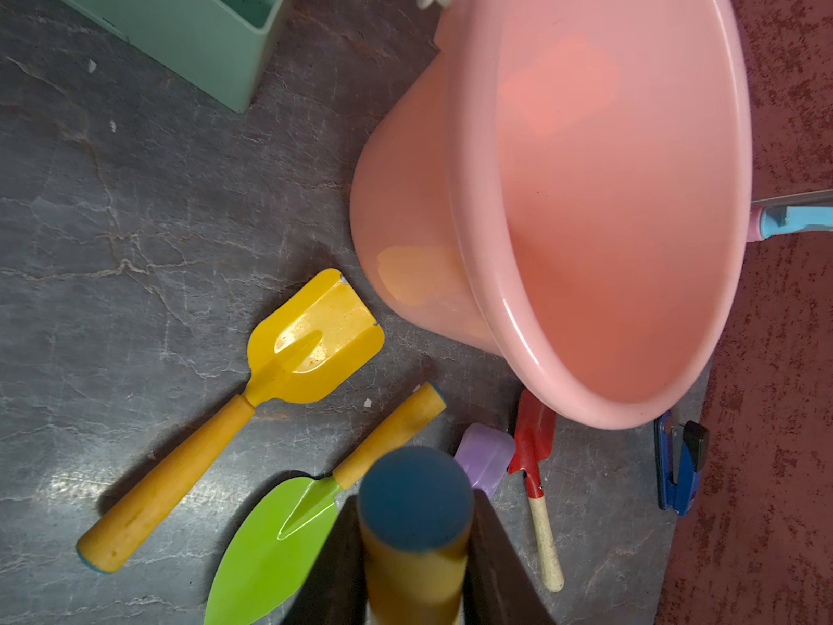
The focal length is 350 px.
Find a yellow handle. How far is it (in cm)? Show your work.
Pixel: (132, 519)
Edge pixels: (154, 468), (182, 497)
Apparent span = sqrt((182 - 154)^2 + (497 - 468)^2) = 40 px
Physical span ≈ 2.2 cm
Distance = focal length * physical span / apparent span = 350 * 2.2 / 40 = 19.3 cm
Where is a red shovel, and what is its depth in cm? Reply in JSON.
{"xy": [534, 420], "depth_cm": 38.6}
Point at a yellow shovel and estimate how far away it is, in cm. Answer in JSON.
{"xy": [319, 337], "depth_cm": 25.7}
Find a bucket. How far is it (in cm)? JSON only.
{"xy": [552, 198], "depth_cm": 27.8}
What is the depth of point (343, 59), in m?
0.263
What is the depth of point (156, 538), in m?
0.221
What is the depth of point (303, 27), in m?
0.247
